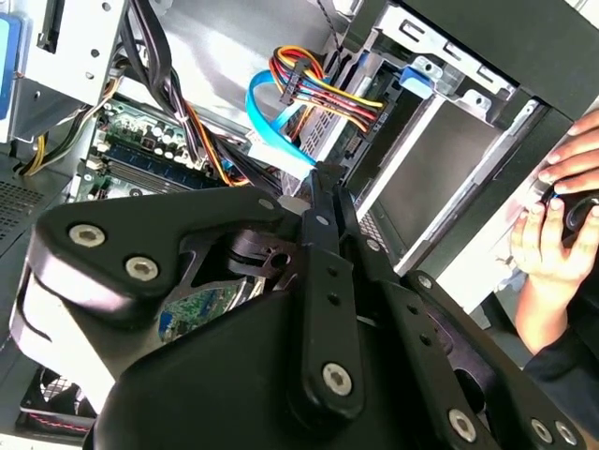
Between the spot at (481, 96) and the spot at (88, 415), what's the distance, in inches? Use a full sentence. The real-world distance between the spot at (481, 96) and the spot at (88, 415) is approximately 15.2 inches.
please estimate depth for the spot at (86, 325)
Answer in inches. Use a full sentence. The z-distance from the camera to the spot at (86, 325) is 2.6 inches.
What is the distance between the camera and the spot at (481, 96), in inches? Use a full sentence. The spot at (481, 96) is at a depth of 7.6 inches.
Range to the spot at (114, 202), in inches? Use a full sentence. The spot at (114, 202) has a depth from the camera of 3.2 inches.
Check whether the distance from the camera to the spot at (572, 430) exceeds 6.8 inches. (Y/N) N
